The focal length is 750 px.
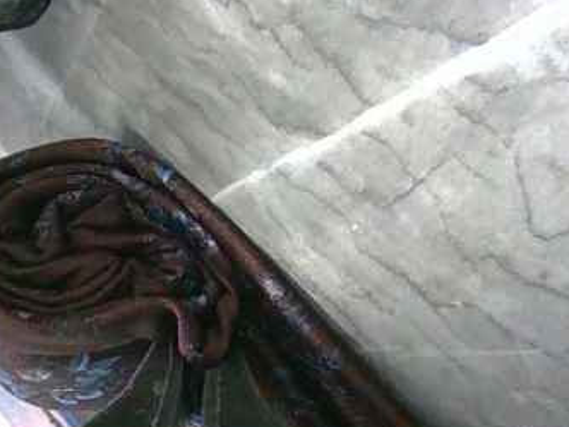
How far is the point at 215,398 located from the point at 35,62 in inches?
3.88

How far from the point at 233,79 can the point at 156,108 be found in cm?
2.8

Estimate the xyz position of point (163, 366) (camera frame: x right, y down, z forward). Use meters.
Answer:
(-0.020, 0.025, 0.120)

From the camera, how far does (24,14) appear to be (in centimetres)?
13.5

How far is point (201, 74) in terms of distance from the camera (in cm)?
11.7

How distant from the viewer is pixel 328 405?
5.24 inches

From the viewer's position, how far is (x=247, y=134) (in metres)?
0.116

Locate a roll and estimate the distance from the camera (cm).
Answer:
(76, 263), 13.7 cm

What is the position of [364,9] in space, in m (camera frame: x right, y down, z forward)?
(0.009, -0.023, 0.085)

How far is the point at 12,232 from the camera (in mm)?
142

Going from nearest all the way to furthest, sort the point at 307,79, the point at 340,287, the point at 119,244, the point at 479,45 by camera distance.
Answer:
the point at 479,45, the point at 307,79, the point at 340,287, the point at 119,244

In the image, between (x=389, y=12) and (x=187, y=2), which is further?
(x=187, y=2)

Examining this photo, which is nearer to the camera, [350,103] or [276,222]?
[350,103]

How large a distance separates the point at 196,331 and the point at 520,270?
6.2 cm

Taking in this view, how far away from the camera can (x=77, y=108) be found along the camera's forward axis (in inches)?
6.40

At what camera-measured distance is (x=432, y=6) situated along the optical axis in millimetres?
78

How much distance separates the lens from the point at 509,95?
0.250ft
